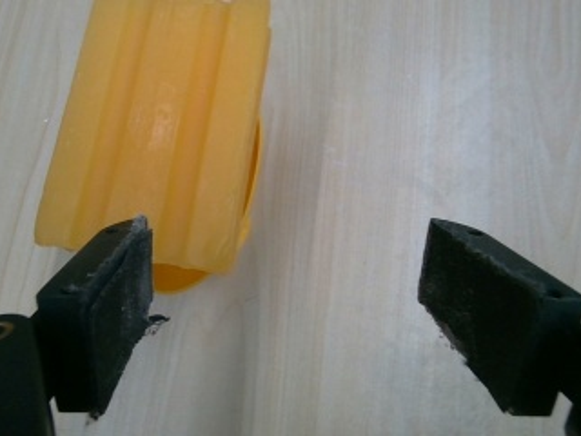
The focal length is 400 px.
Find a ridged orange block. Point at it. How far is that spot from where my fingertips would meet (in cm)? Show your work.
Where the fingertips would meet: at (286, 244), depth ≈ 11.4 cm
Ridged orange block: at (155, 157), depth ≈ 14.1 cm
Ahead = object depth - fingertip depth = 14.1 - 11.4 = 2.7 cm
Right of the fingertips ≈ -4.4 cm
Down from the fingertips ≈ -2.9 cm
Total distance = √(ahead² + right² + down²) = √(2.7² + (-4.4)² + (-2.9)²) = 5.9 cm
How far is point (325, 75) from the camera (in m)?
0.24
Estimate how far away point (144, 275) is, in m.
0.09
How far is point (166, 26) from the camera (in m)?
0.15
